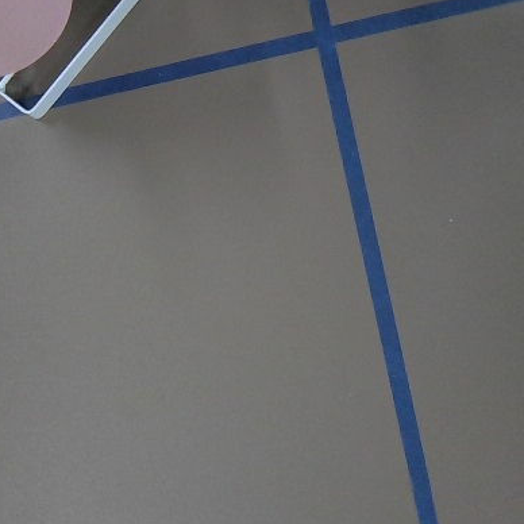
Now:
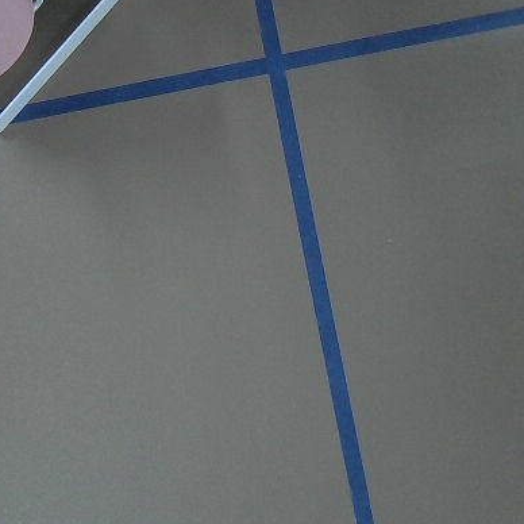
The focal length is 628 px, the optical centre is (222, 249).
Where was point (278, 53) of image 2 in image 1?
[328, 25]
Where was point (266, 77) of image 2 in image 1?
[316, 51]
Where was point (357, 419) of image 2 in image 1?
[417, 408]
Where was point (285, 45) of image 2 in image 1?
[335, 16]
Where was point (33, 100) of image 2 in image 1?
[73, 83]
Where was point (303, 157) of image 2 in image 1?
[355, 134]
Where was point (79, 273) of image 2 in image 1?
[124, 260]
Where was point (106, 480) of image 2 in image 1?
[157, 471]
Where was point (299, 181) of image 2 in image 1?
[352, 160]
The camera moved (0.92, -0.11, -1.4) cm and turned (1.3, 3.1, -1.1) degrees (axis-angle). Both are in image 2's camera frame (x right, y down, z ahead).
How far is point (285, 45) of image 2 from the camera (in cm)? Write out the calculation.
Match in image 1: (335, 16)
Lens distortion: small
Corrected for the turn = (335, 16) rotated by (-1.3, -3.1, 1.1) degrees = (304, 36)
Disparity in x = 304 - 285 = 19 px
Pixels from centre = 304 - 222 = 82 px
Depth = (focal length · move right - pixels from centre · move ahead) / disparity = (628 · 0.92 - 82 · (-1.4)) / 19 = (577.76 - (-114.8)) / 19 = 692.56 / 19 = 36.5 cm
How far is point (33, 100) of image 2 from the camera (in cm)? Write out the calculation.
Match in image 1: (73, 83)
Lens distortion: small
Corrected for the turn = (73, 83) rotated by (-1.3, -3.1, 1.1) degrees = (41, 93)
Disparity in x = 41 - 33 = 8 px, too small to triangulate
Depth by eye ≈ 37.8 cm
